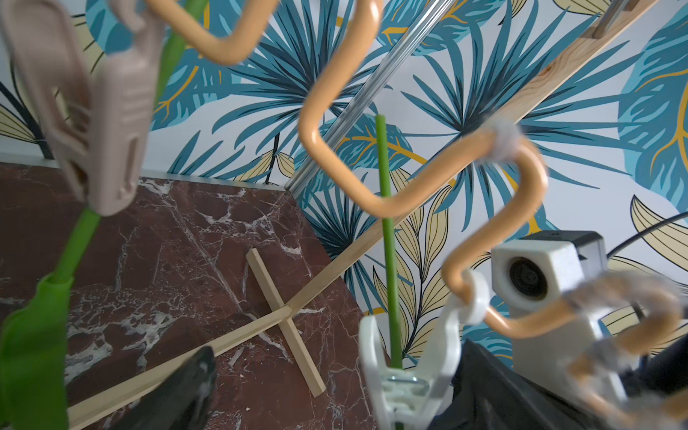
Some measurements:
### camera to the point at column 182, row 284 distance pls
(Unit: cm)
38.9 cm

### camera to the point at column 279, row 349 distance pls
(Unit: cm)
43.8 cm

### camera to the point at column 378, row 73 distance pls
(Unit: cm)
67.1 cm

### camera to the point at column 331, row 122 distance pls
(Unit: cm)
72.3 cm

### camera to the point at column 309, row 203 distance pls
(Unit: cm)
82.8 cm

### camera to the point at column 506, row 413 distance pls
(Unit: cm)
7.5 cm

